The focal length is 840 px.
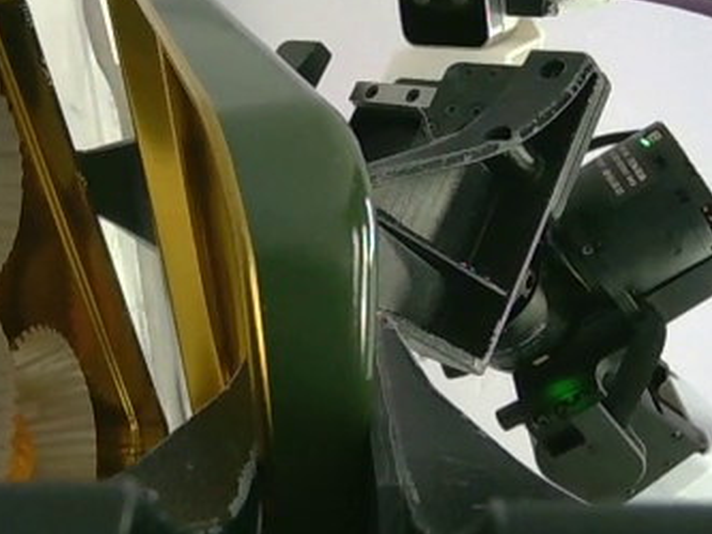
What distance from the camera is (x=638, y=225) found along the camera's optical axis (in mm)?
324

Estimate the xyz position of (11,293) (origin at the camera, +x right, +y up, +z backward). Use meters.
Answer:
(-0.105, -0.008, -0.254)

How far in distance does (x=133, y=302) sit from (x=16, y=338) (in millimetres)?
163

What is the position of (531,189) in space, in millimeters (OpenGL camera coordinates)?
(52, 23, -247)

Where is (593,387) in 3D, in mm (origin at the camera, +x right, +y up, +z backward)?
(99, -50, -354)

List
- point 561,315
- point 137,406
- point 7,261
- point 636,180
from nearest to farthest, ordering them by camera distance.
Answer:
point 7,261 < point 137,406 < point 636,180 < point 561,315

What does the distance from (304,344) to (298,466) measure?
0.01 metres

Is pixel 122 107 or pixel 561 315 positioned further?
pixel 122 107

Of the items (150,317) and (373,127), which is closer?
(373,127)

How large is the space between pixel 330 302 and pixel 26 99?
196 mm

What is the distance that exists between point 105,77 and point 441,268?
25.6 cm

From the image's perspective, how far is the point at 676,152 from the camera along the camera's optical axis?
0.32 m

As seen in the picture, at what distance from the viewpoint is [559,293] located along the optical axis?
1.144ft

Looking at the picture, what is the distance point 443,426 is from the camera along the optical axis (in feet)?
0.31

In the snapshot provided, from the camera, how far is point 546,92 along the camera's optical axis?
0.804 ft

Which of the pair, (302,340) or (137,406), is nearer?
(302,340)

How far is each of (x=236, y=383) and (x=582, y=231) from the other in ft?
0.81

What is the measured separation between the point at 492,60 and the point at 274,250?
243 millimetres

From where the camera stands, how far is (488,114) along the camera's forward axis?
244 millimetres

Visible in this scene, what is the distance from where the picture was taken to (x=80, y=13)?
397 mm

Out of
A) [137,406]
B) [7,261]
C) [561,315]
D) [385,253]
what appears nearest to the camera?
[385,253]

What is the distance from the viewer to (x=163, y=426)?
1.000ft

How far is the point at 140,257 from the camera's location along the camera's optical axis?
43.9 cm
